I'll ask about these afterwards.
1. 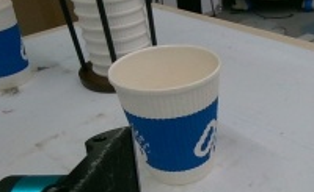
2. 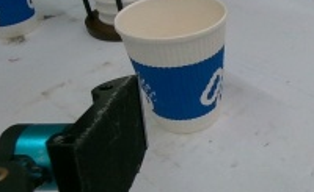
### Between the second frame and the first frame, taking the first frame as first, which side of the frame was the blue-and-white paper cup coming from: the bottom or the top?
The bottom

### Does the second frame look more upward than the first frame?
No

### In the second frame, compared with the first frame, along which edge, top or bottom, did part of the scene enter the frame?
Bottom

